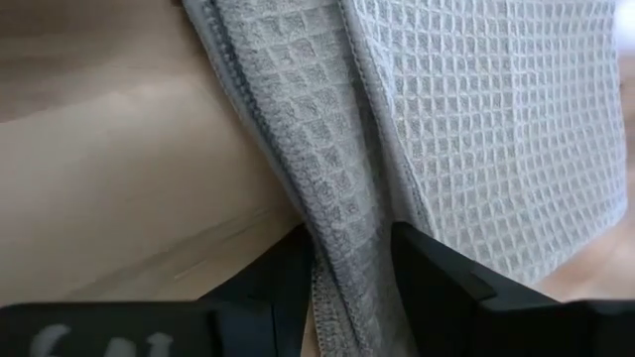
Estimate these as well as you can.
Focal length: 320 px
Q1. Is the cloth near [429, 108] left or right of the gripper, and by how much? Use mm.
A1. It comes to 29 millimetres to the right.

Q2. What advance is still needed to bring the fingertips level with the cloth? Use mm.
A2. Close to 20 millimetres.

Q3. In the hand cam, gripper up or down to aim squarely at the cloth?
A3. It has to go up to point at the cloth.

